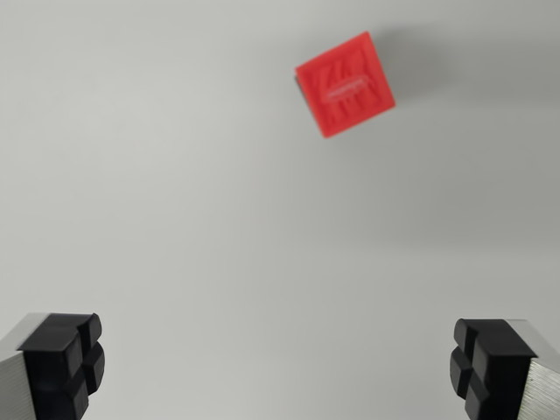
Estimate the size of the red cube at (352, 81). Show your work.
Actual span ≈ 5.6 cm
Opposite edges: (308, 103), (382, 68)
Span in pixels = √((382 - 308)² + (103 - 68)²) = 82 px
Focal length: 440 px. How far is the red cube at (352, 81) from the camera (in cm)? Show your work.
Depth = focal length × actual span / span in pixels = 440 × 5.6 / 82 = 30.0 cm
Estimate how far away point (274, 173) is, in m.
0.436
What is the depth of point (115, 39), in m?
0.404
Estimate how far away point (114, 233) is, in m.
0.459
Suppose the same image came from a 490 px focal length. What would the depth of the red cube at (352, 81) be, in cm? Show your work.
Depth = focal length × actual span / span in pixels = 490 × 5.6 / 82 = 33.5 cm
